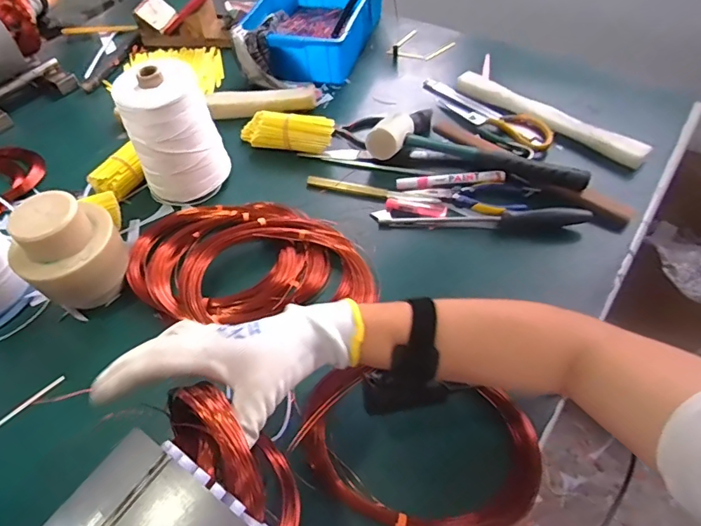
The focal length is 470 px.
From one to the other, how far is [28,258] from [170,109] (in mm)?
228

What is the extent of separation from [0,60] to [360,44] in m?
0.63

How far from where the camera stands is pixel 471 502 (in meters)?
0.43

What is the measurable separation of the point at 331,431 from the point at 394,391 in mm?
91

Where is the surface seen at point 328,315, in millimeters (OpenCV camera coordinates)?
(-17, 40, 356)

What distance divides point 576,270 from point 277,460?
0.46 m

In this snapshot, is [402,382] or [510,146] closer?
[402,382]

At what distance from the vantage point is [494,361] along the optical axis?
0.37m

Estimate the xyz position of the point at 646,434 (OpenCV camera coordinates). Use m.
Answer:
(0.201, 0.117, 0.331)

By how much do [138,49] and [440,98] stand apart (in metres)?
0.62

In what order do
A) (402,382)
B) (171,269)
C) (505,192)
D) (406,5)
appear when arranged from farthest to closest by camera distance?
1. (406,5)
2. (505,192)
3. (171,269)
4. (402,382)

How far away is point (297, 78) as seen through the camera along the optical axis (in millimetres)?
822

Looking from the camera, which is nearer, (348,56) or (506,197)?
(506,197)

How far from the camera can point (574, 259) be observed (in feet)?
2.03

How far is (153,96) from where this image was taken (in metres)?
0.55

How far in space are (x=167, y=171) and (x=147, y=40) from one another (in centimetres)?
49.6

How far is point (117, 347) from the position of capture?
1.723 feet

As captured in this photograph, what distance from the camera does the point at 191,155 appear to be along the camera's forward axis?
609mm

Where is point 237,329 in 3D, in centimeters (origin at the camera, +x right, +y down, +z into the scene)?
(-8.3, 4.9, 34.0)

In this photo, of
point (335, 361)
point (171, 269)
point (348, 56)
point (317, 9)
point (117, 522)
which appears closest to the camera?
point (117, 522)

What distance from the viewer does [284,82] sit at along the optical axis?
31.85 inches

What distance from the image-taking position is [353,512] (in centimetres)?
41.0

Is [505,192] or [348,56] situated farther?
[348,56]
